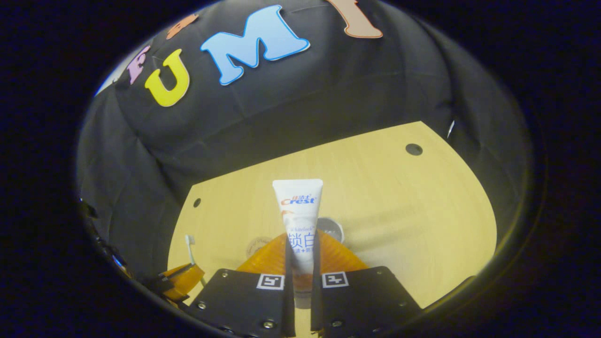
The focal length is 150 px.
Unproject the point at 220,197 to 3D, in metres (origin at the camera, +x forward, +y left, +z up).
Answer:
(0.551, 0.332, -0.115)

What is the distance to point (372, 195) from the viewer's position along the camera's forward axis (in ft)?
1.10

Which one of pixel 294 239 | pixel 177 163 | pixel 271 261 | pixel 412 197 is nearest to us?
pixel 271 261

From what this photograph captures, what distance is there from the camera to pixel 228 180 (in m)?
0.62

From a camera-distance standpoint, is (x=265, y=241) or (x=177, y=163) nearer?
(x=265, y=241)

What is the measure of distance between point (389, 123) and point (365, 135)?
0.17 meters

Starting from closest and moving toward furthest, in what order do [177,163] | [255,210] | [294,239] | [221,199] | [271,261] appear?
[271,261] → [294,239] → [255,210] → [221,199] → [177,163]

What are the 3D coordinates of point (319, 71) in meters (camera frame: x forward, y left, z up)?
(0.400, -0.063, 0.393)

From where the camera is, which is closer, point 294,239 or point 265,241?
point 294,239

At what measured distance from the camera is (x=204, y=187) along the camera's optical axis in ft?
2.19

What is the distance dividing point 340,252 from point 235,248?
37.7 cm

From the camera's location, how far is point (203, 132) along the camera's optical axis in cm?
60.7

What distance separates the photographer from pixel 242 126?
0.58 metres

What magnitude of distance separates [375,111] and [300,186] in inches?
22.20

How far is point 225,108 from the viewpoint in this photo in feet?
1.70

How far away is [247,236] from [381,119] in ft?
2.25

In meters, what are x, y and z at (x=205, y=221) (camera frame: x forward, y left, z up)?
(0.471, 0.373, -0.216)

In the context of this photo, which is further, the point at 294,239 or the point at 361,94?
the point at 361,94

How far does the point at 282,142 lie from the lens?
636mm

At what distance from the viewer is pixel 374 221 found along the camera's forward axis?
0.29m

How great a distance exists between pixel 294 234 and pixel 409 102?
703 millimetres

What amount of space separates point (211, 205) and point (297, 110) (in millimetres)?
555

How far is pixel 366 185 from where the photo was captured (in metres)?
0.36
